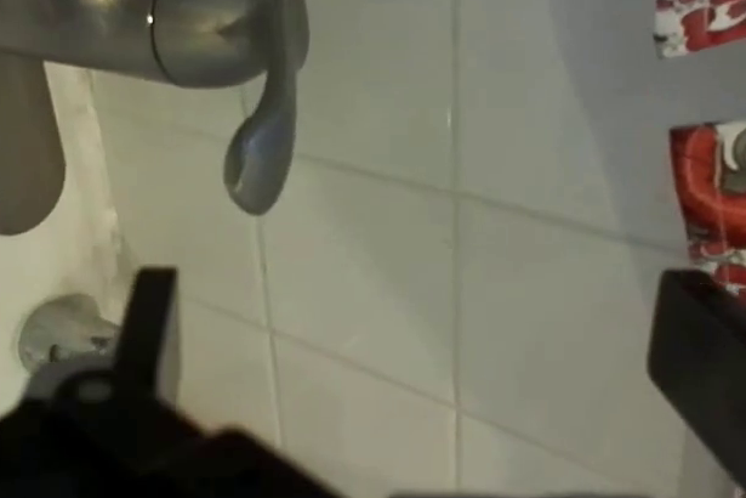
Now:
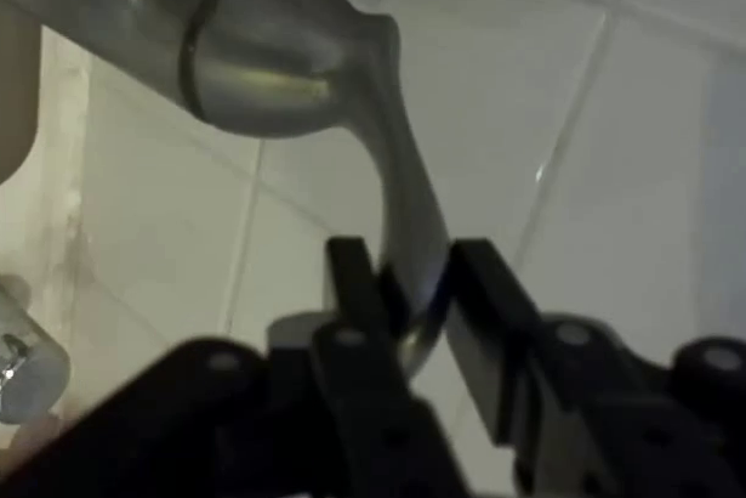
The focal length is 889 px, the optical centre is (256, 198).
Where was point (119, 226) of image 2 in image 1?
[153, 225]
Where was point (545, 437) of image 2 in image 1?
on the gripper
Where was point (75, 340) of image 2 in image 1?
hidden
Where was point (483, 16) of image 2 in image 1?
out of view
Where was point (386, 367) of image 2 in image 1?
on the gripper
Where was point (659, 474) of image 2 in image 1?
on the gripper
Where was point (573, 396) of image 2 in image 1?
on the gripper
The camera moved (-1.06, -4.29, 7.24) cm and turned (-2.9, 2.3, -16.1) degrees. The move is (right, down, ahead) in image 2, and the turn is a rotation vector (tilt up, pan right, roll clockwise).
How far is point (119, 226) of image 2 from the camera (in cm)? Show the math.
Same point in image 1: (153, 225)
Lens distortion: small
Corrected for the turn = (153, 225) rotated by (2.9, -2.3, 16.1) degrees = (120, 146)
Parallax in y = 146 − 226 = -80 px
Pixels from centre = 146 − 198 = -52 px
Depth = (focal length × move down − pixels from centre × move ahead) ÷ parallax = (889 × (-4.29) − (-52) × 7.24) ÷ (-80) = (-3813.81 − (-376.48)) ÷ (-80) = -3437.33 ÷ (-80) = 43.0 cm
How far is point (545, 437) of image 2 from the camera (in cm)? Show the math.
Same point in image 1: it moves with the camera, so can't triangulate
Depth ≈ 12.2 cm
